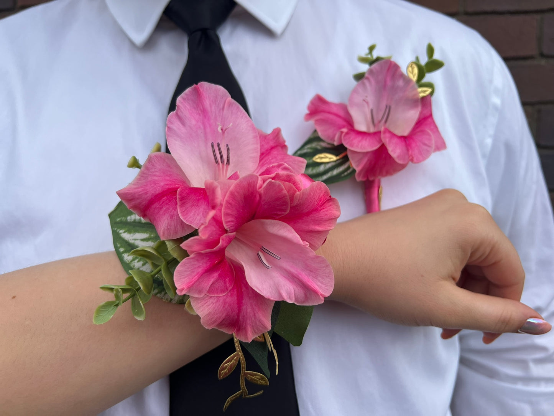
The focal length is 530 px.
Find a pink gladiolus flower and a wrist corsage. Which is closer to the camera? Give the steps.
Pink gladiolus flower: at (200, 160), depth: about 29.7 cm
Wrist corsage: at (224, 231), depth: about 26.3 cm
Comparison: 26.3 < 29.7
Closer to the camera: wrist corsage
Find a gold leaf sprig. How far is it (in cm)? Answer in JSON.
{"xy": [244, 372], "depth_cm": 32.0}
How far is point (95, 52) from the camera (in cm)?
44.5
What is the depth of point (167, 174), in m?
0.286
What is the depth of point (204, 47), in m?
0.418
